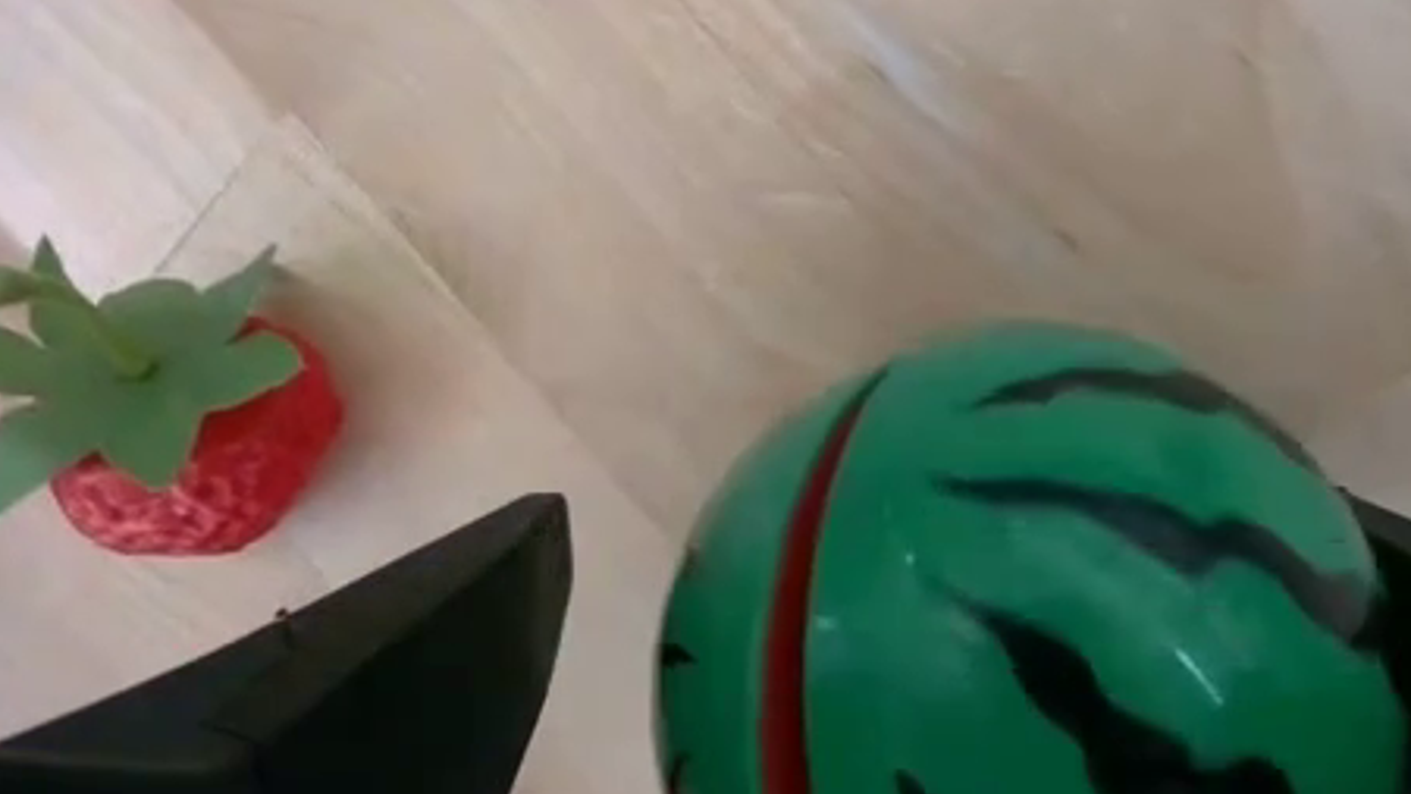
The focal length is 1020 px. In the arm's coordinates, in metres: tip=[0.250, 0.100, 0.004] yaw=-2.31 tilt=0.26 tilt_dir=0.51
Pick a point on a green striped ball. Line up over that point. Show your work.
Green striped ball: pixel (1030, 638)
Going straight down, the gripper lands at: (926, 534)
Error right in the image ≈ 0.013 m
Error up in the image ≈ 0.011 m, ignoring height (the point only appears below the landing spot because of the viewpoint)
Image right, in the arm's axes = (cos(yaw), sin(yaw)) = (cos(-2.31), sin(-2.31)) = (-0.674, -0.739)
Image up, in the arm's axes = (-sin(yaw), cos(yaw)) = (0.739, -0.674)
Move = error right × image right + error up × image up = 0.013 × (-0.674, -0.739) + 0.011 × (0.739, -0.674) = (-0.001, -0.017) m
Goal = tip + move = (0.250, 0.100) + (-0.001, -0.017) = (0.249, 0.083) m
Length of the move = √((-0.001)² + (-0.017)²) = 0.017 m
Lined up already (within 0.02 m)? 0.017 < 0.02, so yes
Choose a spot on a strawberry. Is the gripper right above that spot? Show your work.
Strawberry: pixel (152, 431)
Going straight down, the gripper lands at: (926, 534)
Error right in the image ≈ -0.082 m
Error up in the image ≈ 0.010 m
Image right, in the arm's axes = (cos(yaw), sin(yaw)) = (cos(-2.31), sin(-2.31)) = (-0.674, -0.739)
Image up, in the arm's axes = (-sin(yaw), cos(yaw)) = (0.739, -0.674)
Move = error right × image right + error up × image up = -0.082 × (-0.674, -0.739) + 0.010 × (0.739, -0.674) = (0.063, 0.054) m
Goal = tip + move = (0.250, 0.100) + (0.063, 0.054) = (0.313, 0.154) m
Length of the move = √(0.063² + 0.054²) = 0.083 m
Lined up (within 0.02 m)? 0.083 ≥ 0.02, so no
